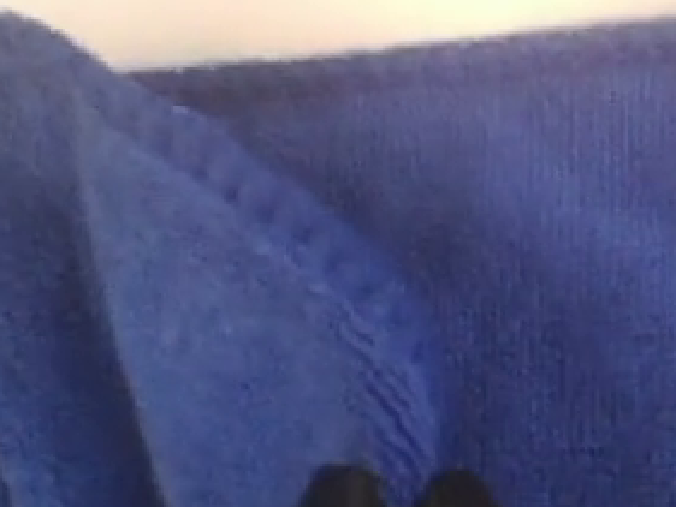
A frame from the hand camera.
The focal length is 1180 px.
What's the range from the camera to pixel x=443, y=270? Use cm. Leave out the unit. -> 14.7
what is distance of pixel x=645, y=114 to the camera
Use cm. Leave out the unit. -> 14.2
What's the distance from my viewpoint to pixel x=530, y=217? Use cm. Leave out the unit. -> 14.4
